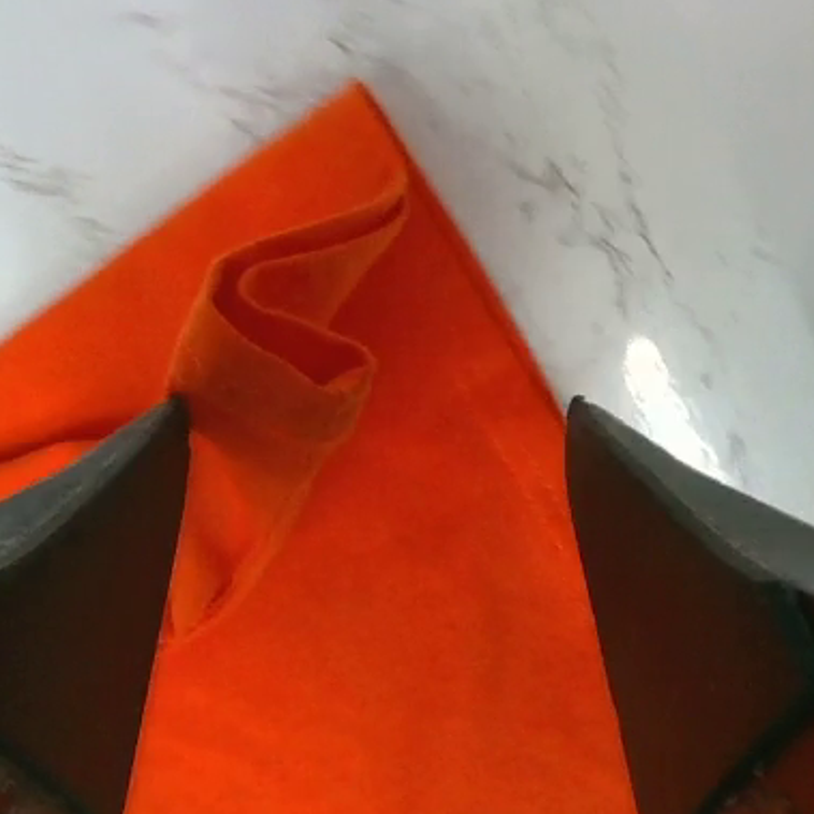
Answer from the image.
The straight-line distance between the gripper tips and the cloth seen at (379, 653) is 11.8 centimeters.
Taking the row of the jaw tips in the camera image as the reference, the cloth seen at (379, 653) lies below it.
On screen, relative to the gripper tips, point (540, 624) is lower.
